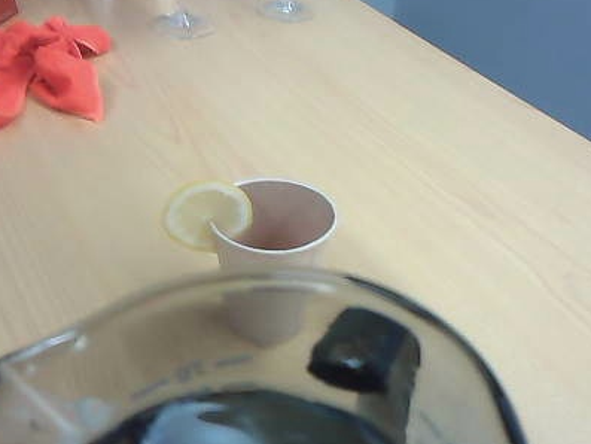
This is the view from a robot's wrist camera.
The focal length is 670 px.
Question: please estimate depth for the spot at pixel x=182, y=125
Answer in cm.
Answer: 65.6 centimetres.

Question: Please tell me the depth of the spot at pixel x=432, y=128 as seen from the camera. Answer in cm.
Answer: 68.8 centimetres.

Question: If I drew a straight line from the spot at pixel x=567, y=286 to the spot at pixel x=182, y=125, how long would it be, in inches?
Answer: 14.8 inches.

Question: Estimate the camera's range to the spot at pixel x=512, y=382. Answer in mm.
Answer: 431 millimetres.

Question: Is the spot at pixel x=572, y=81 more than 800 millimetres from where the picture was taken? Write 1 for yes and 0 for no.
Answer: 1

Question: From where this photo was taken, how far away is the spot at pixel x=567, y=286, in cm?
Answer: 50.8 centimetres.

